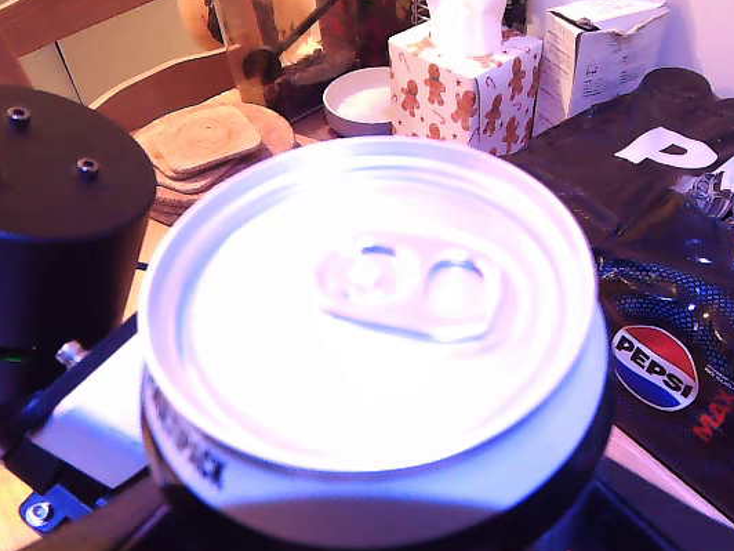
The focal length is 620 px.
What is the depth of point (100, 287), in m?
0.165
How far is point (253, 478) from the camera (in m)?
0.072
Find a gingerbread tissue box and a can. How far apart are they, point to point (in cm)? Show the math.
Gingerbread tissue box: at (451, 95), depth ≈ 58.1 cm
Can: at (375, 409), depth ≈ 7.6 cm
Difference in the image plane ≈ 22.8 cm
Depth difference = 58.1 - 7.6 = 50.5 cm
Total distance = √(difference in the image plane² + depth difference²) = √(22.8² + 50.5²) = 55.4 cm
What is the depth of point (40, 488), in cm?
18.3
